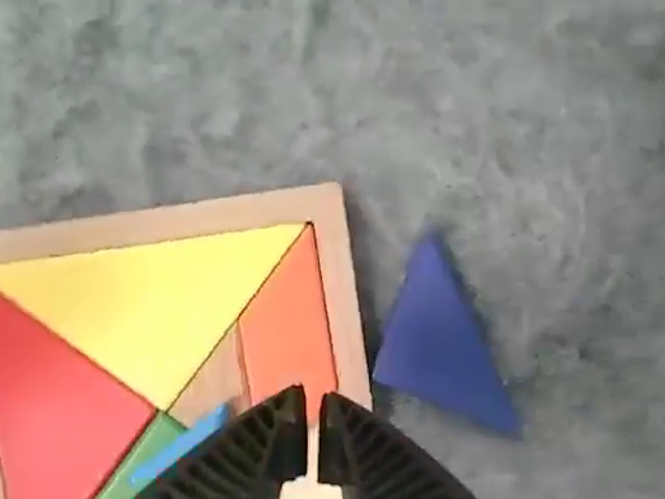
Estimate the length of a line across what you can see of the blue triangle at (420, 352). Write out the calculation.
Actual span: about 3.4 cm
Opposite edges: (374, 371), (484, 327)
Apparent span = sqrt((484 - 374)^2 + (371 - 327)^2) = 118 px
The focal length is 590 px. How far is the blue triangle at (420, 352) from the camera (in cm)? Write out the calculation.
Distance = focal length * actual span / apparent span = 590 * 3.4 / 118 = 17.0 cm
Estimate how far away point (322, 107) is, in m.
0.17
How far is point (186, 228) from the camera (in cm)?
16.9
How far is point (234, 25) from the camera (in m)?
0.17
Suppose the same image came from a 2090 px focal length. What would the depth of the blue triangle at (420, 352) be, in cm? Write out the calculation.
Distance = focal length * actual span / apparent span = 2090 * 3.4 / 118 = 60.2 cm
